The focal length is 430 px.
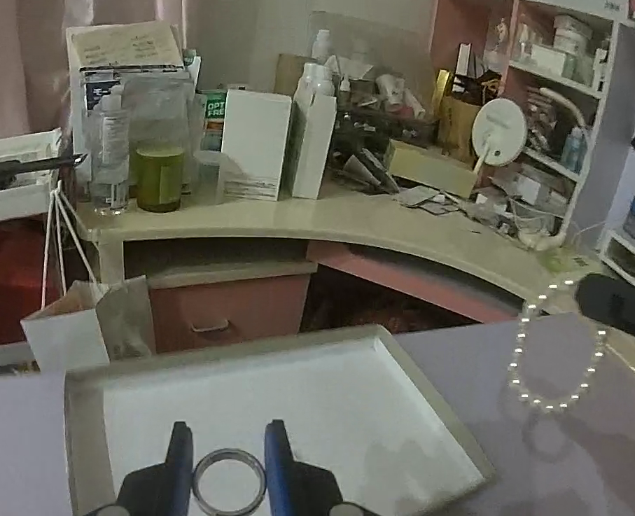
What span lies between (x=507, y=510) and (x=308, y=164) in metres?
0.640

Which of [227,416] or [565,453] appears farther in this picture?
[565,453]

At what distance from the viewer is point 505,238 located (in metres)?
0.881

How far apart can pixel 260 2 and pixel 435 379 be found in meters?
0.899

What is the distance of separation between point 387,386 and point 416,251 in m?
0.386

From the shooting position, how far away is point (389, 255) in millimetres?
786

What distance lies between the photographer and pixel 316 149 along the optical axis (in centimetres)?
76.8

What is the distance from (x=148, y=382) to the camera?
12.65 inches

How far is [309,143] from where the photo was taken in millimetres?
759

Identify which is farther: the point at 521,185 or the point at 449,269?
the point at 521,185

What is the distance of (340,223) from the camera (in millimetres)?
744

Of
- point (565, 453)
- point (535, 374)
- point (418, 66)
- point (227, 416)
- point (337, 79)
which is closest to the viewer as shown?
point (227, 416)

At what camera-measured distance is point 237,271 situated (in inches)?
28.34

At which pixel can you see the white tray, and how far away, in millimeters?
(435,405), 357 millimeters

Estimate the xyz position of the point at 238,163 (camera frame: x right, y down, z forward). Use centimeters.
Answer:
(-13.0, -16.4, 71.9)

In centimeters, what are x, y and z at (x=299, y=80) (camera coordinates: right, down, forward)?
(-2.5, -41.4, 94.7)

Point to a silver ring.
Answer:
(229,484)

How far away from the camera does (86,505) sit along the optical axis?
0.208 meters

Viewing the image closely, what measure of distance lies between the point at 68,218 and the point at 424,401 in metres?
0.475
